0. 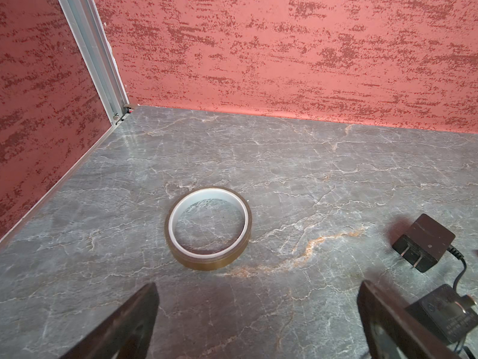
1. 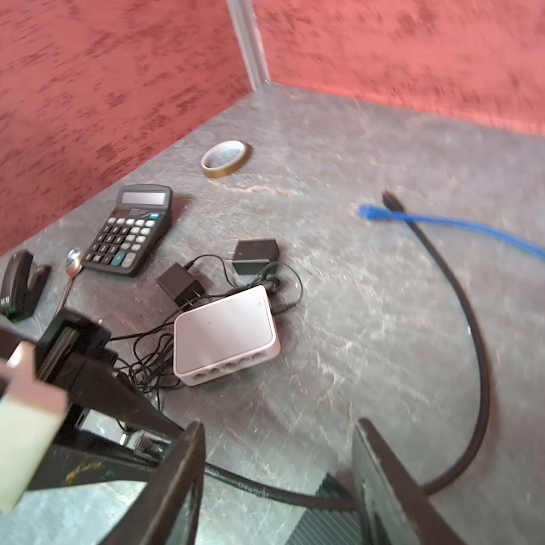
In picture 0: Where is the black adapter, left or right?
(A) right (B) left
A
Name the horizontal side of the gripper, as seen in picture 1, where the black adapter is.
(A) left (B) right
A
